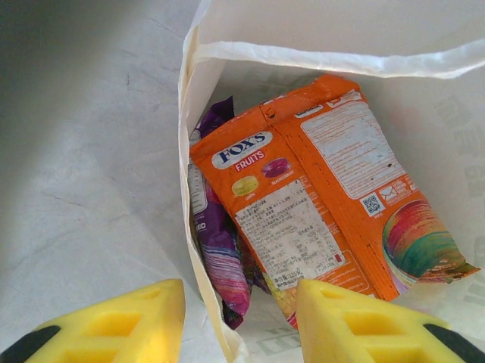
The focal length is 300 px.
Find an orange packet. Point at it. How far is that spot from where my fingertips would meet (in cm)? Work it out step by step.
Where the fingertips would meet: at (240, 294), depth ≈ 9.3 cm
Orange packet: at (304, 170), depth ≈ 19.2 cm
Forward = object depth - fingertip depth = 19.2 - 9.3 = 9.9 cm
Right of the fingertips ≈ 4.2 cm
Down from the fingertips ≈ -4.3 cm
Straight-line distance = √(forward² + right² + down²) = √(9.9² + 4.2² + (-4.3)²) = 11.6 cm
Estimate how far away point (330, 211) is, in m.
0.18
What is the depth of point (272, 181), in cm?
19.3
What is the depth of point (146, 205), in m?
0.31
